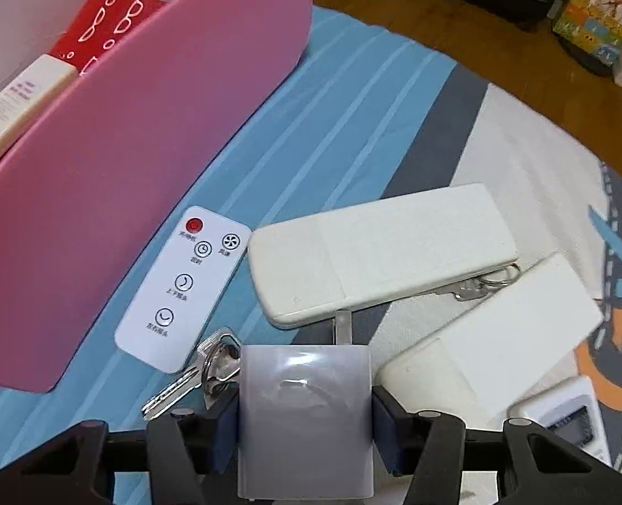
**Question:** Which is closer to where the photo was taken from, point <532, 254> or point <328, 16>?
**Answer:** point <532, 254>

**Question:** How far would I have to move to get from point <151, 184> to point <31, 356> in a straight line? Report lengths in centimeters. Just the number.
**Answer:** 10.3

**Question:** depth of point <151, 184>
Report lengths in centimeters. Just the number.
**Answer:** 19.7

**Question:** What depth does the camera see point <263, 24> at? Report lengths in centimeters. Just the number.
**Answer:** 21.5

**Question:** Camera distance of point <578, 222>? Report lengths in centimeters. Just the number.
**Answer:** 24.9

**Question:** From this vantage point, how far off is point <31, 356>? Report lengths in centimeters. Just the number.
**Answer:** 15.4

